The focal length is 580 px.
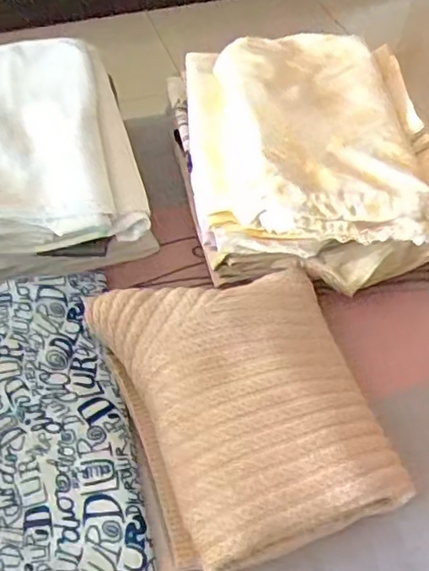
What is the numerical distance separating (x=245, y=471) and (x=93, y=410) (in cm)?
13.5

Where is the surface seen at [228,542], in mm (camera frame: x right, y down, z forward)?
(9, 169, 377)

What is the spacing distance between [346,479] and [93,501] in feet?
0.59

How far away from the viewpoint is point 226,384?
0.44 metres

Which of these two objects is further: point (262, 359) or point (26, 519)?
point (262, 359)

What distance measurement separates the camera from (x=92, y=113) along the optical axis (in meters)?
0.58

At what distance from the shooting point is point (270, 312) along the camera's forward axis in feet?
1.61

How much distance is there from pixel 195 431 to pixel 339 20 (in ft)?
5.88

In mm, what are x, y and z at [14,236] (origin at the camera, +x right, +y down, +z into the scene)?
(-179, -44, 517)

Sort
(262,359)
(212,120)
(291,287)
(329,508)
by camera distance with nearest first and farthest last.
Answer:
(329,508), (262,359), (291,287), (212,120)

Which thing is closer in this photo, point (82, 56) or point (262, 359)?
point (262, 359)

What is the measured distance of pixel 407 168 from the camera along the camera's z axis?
0.52 m

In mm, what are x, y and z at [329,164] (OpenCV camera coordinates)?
(99, -105, 515)

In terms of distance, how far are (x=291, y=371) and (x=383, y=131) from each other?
0.24 m

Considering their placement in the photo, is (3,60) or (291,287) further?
(3,60)

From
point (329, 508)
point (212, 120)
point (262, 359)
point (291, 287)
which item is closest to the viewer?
point (329, 508)

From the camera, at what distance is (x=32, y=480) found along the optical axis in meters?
0.42

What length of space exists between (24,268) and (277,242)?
0.24 m

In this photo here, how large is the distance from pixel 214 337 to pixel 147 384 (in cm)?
6.6

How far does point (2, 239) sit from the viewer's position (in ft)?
1.70

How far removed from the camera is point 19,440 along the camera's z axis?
0.43 meters

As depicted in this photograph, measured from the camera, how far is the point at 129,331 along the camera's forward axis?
1.581 ft

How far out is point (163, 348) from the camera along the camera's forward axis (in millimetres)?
458
